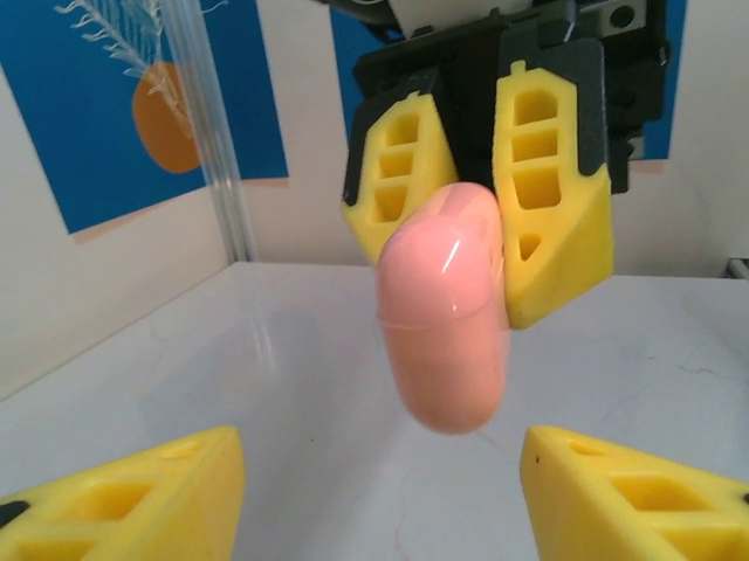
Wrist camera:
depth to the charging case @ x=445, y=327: 77 millimeters
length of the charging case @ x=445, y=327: 49 millimeters
